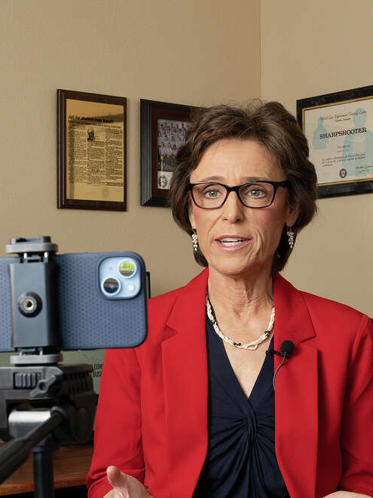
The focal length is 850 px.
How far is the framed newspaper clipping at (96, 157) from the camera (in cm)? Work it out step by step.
Opposite edges: (91, 92), (92, 210)
Actual size ≈ 36.7 cm
Apparent size = sqrt((92 - 91)^2 + (210 - 92)^2) = 118 px
Distance = focal length * actual size / apparent size = 850 * 36.7 / 118 = 264.4 cm
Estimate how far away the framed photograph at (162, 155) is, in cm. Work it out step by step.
Opposite edges: (169, 102), (154, 207)
Actual size ≈ 34.9 cm
Apparent size = sqrt((169 - 154)^2 + (207 - 102)^2) = 106 px
Distance = focal length * actual size / apparent size = 850 * 34.9 / 106 = 279.9 cm
